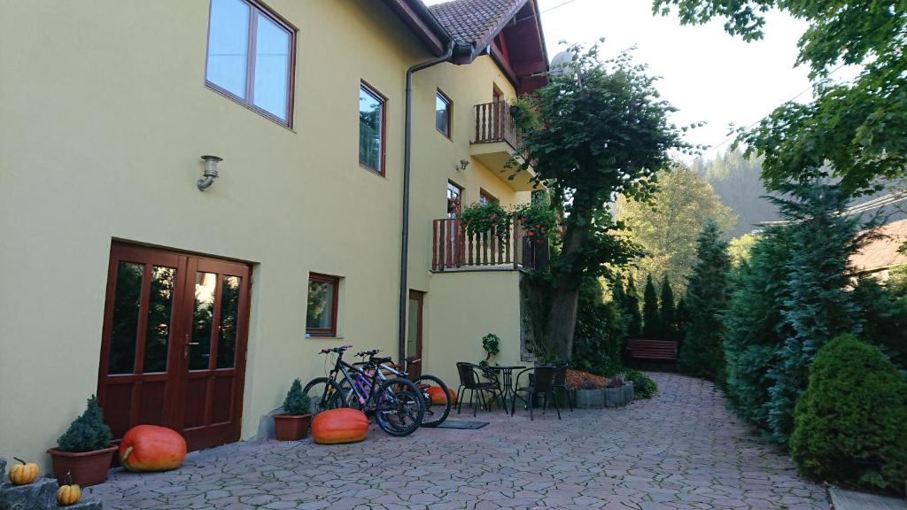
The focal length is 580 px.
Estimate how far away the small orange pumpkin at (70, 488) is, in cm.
374.6
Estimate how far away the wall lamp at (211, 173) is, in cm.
601.2
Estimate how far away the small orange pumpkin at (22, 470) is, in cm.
368.0
